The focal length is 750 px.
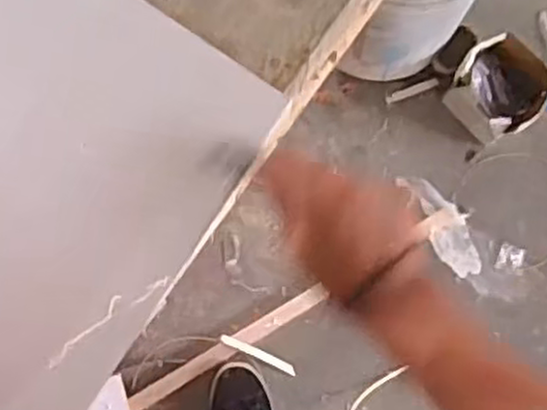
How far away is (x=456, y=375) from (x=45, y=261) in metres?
0.261

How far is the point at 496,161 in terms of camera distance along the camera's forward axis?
1.389 m

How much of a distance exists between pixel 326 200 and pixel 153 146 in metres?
0.118

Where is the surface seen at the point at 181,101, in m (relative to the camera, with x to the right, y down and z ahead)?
(-0.057, -0.064, 0.480)

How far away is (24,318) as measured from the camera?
47.2cm

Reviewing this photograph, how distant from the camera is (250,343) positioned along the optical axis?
1297 mm

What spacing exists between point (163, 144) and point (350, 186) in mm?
122

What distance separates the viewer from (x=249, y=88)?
0.483m

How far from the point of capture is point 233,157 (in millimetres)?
484

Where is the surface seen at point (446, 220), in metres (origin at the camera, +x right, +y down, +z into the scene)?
(0.312, 0.032, 1.336)

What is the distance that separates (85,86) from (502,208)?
1.055 metres

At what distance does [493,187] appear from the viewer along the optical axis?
1.388m

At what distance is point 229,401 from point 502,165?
0.658m

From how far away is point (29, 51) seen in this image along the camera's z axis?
1.597ft

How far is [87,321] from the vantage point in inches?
18.59

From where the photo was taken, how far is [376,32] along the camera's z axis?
3.896 feet

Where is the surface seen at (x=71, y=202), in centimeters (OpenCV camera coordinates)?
(-12.7, 0.0, 48.0)
